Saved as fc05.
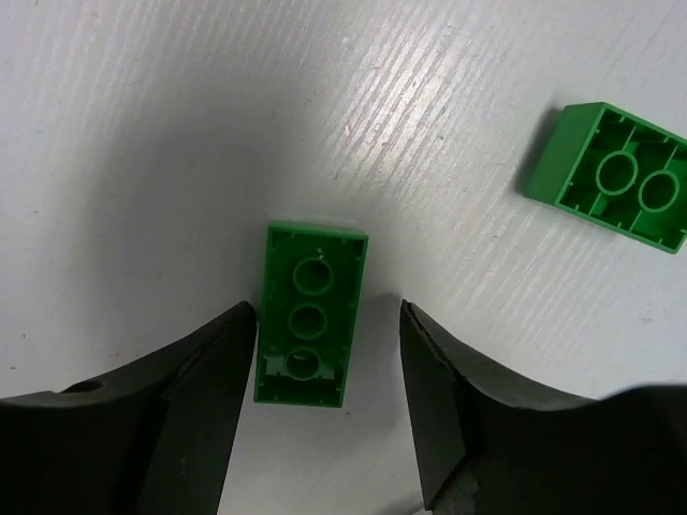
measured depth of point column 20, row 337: 146 millimetres.
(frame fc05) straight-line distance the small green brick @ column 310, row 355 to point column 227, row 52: 99 millimetres.
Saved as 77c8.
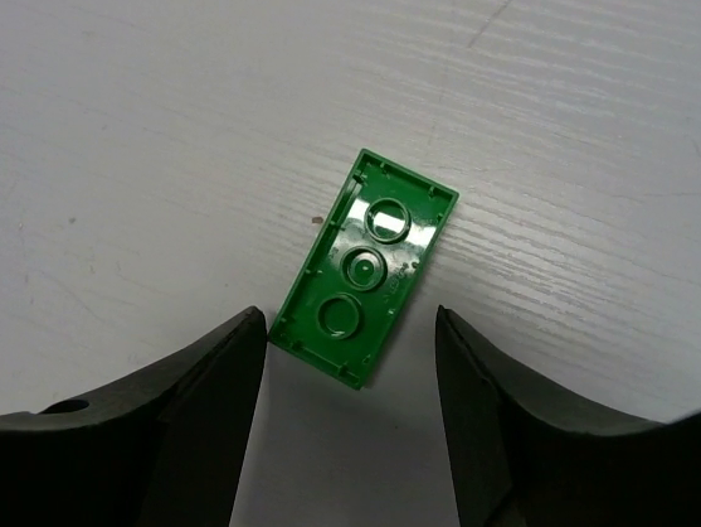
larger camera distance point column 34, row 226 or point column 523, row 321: Point column 34, row 226.
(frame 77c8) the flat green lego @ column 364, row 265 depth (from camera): 149 millimetres.
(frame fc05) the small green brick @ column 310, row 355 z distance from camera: 143 millimetres.
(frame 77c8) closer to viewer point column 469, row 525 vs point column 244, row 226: Point column 469, row 525.
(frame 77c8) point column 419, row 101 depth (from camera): 155 millimetres.
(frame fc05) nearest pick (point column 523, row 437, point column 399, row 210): Point column 523, row 437.
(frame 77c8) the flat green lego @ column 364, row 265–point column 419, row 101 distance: 55 millimetres.
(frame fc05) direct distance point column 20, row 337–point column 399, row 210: 139 millimetres.
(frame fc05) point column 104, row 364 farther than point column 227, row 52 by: 27 millimetres.
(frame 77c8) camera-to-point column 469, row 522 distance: 100 millimetres.
